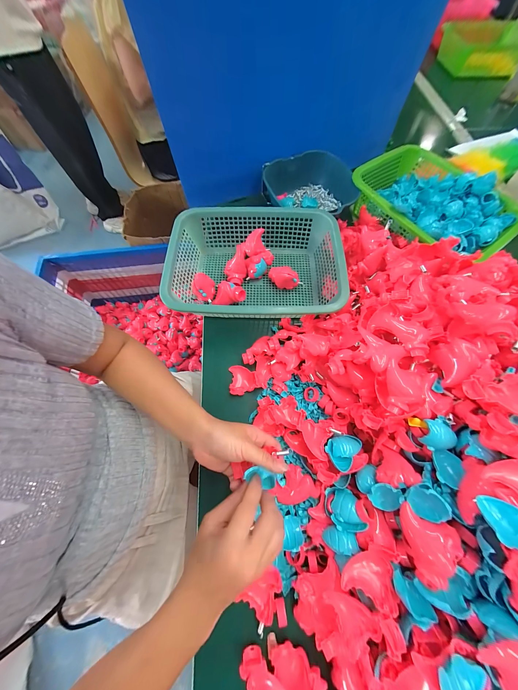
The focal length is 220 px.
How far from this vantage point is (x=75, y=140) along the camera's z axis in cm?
112.1

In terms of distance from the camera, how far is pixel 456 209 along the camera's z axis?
515mm

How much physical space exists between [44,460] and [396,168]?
0.93 metres

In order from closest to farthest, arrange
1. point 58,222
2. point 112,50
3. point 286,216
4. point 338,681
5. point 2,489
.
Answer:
point 2,489 < point 338,681 < point 286,216 < point 112,50 < point 58,222

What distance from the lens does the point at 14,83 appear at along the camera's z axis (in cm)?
91.4

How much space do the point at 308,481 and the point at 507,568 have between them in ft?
0.67

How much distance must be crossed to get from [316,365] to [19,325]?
387 mm

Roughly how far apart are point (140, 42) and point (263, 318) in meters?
0.45

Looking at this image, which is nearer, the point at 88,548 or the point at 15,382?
the point at 15,382

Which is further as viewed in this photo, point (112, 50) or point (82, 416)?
point (112, 50)

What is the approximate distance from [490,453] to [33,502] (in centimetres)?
47.0

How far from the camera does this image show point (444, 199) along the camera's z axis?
53.9 centimetres

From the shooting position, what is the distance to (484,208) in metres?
0.51

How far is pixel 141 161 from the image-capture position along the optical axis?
1.05 metres

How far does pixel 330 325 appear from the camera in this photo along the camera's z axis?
402mm

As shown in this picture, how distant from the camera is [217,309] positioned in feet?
1.27

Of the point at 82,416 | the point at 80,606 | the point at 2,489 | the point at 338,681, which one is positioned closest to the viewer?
the point at 2,489

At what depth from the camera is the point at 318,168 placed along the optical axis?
550 millimetres

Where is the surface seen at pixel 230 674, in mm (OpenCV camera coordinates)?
(-36, 420, 279)

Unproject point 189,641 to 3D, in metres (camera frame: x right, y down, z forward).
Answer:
(-0.067, 0.287, 0.211)

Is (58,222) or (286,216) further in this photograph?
(58,222)

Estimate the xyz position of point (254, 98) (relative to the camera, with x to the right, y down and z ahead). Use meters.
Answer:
(-0.007, -0.338, 0.299)

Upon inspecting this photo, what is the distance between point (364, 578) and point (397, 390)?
0.755 ft
